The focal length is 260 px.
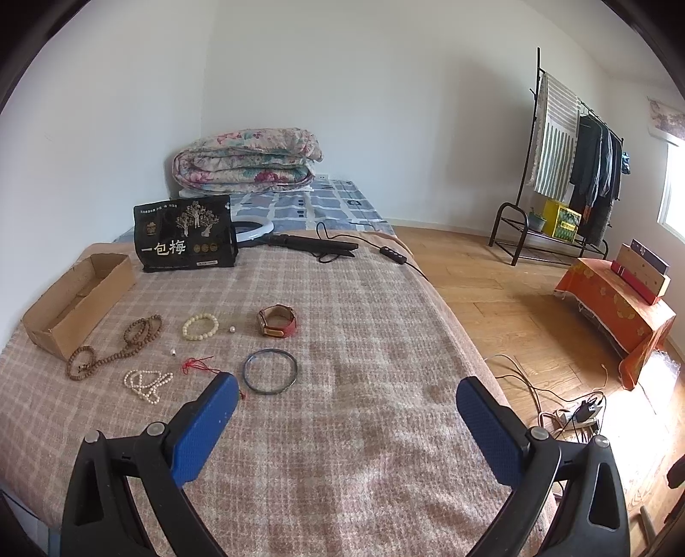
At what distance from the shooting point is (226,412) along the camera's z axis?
93mm

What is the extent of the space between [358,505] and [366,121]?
5.936ft

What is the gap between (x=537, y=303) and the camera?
115.4cm

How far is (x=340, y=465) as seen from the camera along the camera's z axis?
0.214m

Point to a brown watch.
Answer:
(277, 321)

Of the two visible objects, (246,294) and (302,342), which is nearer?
(302,342)

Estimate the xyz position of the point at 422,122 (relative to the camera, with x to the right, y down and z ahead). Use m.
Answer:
(0.522, -1.183, 1.439)

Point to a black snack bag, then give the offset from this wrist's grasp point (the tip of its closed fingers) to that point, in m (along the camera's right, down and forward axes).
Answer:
(186, 233), offset (-0.329, -0.168, 0.332)

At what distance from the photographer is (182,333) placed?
0.334 m

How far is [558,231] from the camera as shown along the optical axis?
1.494 metres

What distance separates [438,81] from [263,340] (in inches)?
76.20

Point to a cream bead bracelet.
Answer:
(201, 326)

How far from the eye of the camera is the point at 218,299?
413mm

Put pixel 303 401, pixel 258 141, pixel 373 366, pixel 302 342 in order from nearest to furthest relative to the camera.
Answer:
pixel 303 401
pixel 373 366
pixel 302 342
pixel 258 141

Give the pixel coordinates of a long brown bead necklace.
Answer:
[122, 354]

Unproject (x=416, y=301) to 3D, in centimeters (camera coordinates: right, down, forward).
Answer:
(12.5, 0.8, 45.1)

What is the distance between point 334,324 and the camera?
389mm

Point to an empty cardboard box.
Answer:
(77, 295)

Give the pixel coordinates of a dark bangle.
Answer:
(269,370)

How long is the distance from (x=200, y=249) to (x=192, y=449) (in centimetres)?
50.1

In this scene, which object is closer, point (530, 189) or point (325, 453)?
point (325, 453)

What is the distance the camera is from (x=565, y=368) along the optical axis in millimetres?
765

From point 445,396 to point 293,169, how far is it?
1.188m
